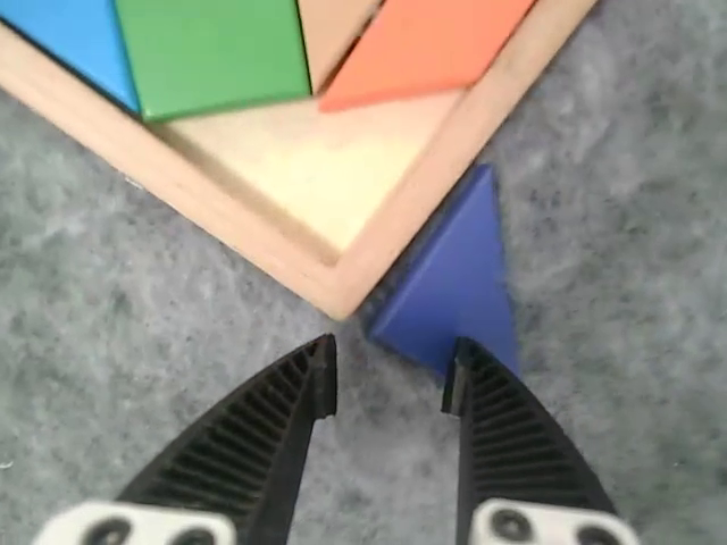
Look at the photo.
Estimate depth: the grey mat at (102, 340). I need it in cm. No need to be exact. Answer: 13cm
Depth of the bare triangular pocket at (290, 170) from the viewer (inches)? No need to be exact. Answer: 5in
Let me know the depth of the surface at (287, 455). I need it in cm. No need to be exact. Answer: 10cm
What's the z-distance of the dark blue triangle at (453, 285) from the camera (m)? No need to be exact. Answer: 0.12m
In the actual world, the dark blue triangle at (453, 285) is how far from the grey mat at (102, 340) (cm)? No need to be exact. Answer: 9cm
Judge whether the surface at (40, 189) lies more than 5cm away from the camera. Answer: yes
